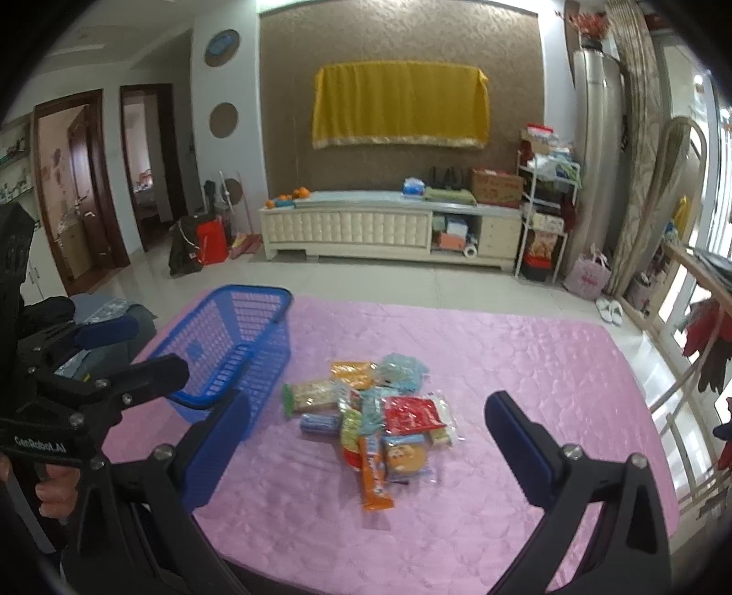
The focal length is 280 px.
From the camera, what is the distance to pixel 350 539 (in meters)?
0.25

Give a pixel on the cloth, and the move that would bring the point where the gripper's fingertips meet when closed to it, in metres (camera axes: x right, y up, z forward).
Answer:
(525, 357), offset (0.315, -0.056, 0.363)

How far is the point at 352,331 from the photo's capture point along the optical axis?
57.8 cm

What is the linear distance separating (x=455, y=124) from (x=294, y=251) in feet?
4.80

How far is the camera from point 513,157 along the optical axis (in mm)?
1549

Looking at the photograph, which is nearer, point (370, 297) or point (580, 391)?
point (580, 391)

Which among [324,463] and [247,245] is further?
[247,245]

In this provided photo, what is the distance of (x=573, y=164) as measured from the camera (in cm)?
115.7

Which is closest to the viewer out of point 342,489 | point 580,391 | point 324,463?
point 342,489

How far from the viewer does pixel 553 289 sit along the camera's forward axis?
1.54m

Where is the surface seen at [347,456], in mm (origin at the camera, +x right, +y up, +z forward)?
(-26, -187, 328)

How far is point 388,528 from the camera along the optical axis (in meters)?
0.26

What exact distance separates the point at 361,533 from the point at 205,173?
2558mm

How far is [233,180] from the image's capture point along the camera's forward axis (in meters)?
1.91

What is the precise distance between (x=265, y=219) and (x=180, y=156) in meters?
2.25

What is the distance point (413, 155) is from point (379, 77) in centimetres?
62.1

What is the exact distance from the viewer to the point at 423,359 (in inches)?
19.93

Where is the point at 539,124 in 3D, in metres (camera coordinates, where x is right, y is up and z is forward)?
(1.197, 1.307, 1.351)

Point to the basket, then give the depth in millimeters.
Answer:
(238, 347), 538 millimeters

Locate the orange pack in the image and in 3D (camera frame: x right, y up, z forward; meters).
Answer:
[373, 476], at (0.007, -0.194, 0.288)
